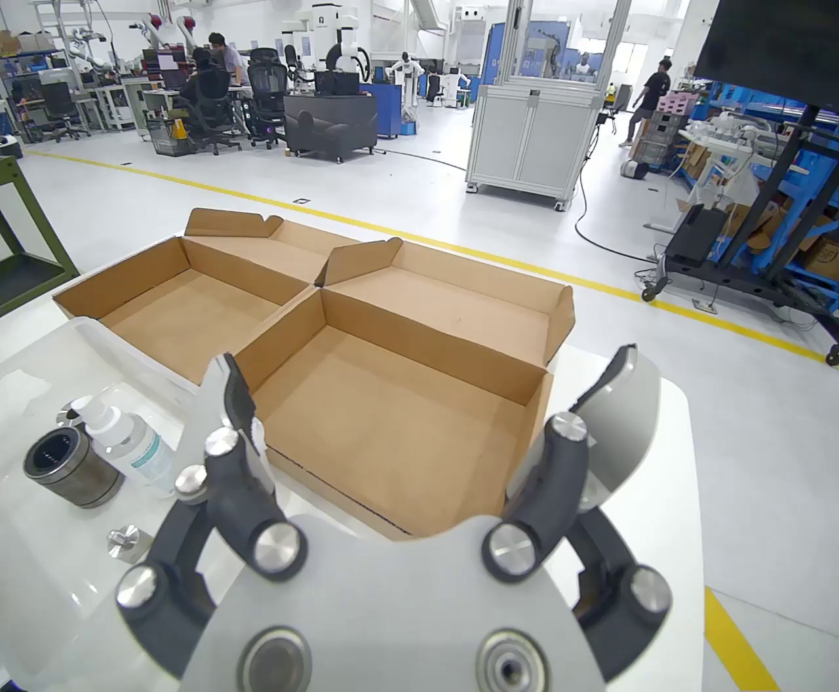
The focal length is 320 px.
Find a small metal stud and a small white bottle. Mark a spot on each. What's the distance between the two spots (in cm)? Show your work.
Small metal stud: pixel (126, 541), depth ≈ 23.2 cm
Small white bottle: pixel (122, 441), depth ≈ 24.0 cm
Offset across the image ≈ 7.9 cm
Depth offset = 24.0 − 23.2 = 0.8 cm
Total distance = √(offset across the image² + depth offset²) = √(7.9² + 0.8²) = 7.9 cm
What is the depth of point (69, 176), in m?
2.903
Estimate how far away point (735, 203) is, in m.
1.591
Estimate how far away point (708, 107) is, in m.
3.439
